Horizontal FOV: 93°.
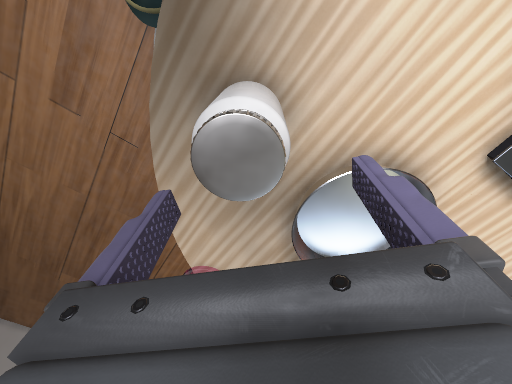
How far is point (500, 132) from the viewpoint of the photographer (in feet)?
1.01

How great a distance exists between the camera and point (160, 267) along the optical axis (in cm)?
152.5

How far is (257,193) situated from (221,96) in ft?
0.29

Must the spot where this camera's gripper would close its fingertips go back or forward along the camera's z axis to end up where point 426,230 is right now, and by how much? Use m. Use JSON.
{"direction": "back", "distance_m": 0.072}

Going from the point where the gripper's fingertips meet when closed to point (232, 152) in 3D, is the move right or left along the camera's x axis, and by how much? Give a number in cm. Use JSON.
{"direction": "left", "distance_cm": 2.0}

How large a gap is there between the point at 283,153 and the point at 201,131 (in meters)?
0.06

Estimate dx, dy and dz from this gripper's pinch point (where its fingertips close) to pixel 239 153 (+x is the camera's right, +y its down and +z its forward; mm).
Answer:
(-15, -26, 31)

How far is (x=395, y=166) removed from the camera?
336mm

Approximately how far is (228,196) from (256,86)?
12.5cm

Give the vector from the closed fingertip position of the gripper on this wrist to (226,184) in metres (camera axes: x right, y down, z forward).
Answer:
(-0.026, -0.003, 0.045)

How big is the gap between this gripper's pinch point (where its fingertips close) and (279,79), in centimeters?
18.6

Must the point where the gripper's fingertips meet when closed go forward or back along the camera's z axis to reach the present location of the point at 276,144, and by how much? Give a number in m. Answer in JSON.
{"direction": "forward", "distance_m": 0.027}

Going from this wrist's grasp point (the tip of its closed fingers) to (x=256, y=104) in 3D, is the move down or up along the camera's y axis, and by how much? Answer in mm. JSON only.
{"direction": "up", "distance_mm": 65}

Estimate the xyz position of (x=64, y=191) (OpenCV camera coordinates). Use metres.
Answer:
(-0.988, -0.003, 1.262)

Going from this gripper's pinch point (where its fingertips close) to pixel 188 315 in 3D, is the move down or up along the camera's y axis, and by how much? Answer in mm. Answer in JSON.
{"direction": "down", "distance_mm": 32}

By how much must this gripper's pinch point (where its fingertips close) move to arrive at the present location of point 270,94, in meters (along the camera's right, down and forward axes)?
(0.012, -0.098, 0.100)

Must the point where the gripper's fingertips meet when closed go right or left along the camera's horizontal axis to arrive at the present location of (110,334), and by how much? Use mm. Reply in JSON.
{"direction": "left", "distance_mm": 37}

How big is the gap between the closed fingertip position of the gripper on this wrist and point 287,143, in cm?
6.8

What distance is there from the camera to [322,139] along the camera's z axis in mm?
319

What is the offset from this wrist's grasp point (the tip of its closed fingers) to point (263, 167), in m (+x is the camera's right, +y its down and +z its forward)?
(0.003, -0.016, 0.036)
